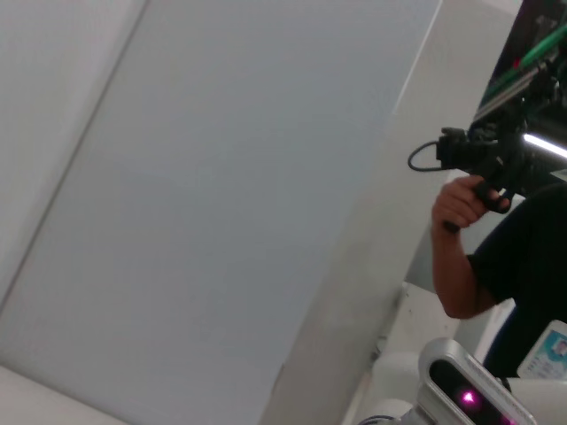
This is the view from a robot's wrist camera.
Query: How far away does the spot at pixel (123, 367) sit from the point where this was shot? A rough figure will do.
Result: ~28 in
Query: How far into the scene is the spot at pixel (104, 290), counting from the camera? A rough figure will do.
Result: ~28 in
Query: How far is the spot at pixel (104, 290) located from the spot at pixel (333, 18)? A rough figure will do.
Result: ~19 in
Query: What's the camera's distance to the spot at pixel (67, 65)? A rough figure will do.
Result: ~26 in
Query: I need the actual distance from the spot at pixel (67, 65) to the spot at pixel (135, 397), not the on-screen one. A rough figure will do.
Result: ~17 in
